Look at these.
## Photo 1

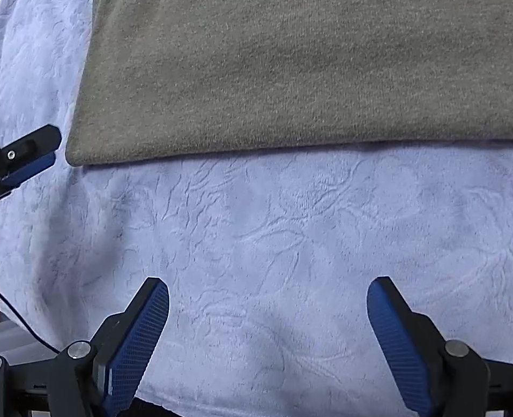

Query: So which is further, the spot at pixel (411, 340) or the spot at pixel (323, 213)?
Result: The spot at pixel (323, 213).
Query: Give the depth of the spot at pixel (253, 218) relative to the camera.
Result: 0.204 metres.
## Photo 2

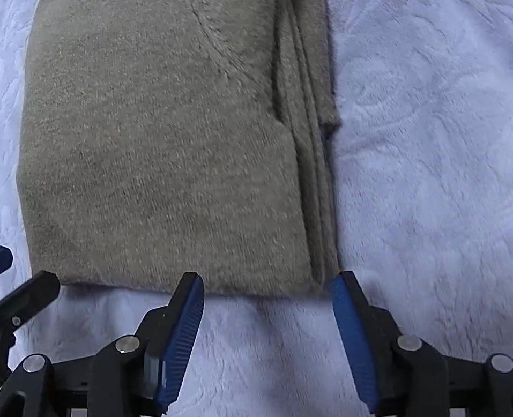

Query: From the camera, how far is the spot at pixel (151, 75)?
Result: 0.153 metres.
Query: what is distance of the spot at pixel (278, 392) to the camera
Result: 0.153 metres.
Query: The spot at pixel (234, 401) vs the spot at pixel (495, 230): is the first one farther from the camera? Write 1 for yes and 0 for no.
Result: 1
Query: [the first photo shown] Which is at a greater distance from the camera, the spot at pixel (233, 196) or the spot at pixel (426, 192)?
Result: The spot at pixel (233, 196).
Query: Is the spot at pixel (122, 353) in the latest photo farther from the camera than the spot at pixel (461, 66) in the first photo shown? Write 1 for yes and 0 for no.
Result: 0
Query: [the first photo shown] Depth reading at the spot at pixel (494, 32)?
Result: 0.131 metres.
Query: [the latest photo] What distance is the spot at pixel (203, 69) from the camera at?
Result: 0.143 metres.
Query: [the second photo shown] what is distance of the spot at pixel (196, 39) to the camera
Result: 0.144 metres.
